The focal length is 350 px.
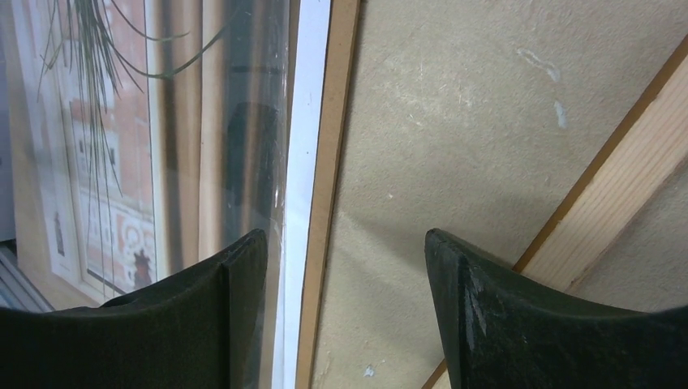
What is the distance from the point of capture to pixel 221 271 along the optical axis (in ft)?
0.32

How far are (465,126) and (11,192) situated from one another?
1.565ft

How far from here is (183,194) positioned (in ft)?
0.73

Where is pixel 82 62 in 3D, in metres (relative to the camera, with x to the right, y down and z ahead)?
(-0.190, -0.098, 0.246)

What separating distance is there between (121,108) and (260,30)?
5.23 inches

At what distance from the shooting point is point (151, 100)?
0.22m

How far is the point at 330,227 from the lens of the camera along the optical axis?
0.577 feet

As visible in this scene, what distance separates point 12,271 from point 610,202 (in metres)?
0.59

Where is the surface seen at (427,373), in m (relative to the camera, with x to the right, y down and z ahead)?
(0.037, 0.083, 0.168)

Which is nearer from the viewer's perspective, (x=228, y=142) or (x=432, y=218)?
(x=432, y=218)

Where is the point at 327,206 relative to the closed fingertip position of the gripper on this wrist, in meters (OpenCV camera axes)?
(-0.010, -0.012, 0.022)

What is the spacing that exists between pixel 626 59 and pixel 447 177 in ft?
0.22

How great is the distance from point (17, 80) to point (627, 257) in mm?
448

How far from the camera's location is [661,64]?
0.10 meters

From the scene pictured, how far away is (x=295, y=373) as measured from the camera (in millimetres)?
211

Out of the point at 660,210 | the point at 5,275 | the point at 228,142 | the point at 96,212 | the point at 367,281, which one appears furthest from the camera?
the point at 5,275

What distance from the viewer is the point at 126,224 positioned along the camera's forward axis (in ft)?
0.87

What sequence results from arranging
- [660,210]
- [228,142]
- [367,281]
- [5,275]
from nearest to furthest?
[660,210] → [367,281] → [228,142] → [5,275]

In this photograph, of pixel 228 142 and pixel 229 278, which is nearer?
pixel 229 278

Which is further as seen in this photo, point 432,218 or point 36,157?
point 36,157

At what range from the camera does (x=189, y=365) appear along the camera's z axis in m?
0.08

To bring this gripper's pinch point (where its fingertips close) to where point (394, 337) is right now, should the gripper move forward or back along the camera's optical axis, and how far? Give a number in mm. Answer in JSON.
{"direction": "forward", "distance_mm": 23}

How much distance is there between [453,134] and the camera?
5.42 inches

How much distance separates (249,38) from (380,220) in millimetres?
109

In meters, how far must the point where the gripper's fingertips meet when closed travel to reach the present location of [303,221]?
0.04

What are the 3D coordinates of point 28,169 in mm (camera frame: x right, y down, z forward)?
(-311, -30, 336)

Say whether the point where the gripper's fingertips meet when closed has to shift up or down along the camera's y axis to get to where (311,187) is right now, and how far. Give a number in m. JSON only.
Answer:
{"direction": "up", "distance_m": 0.022}
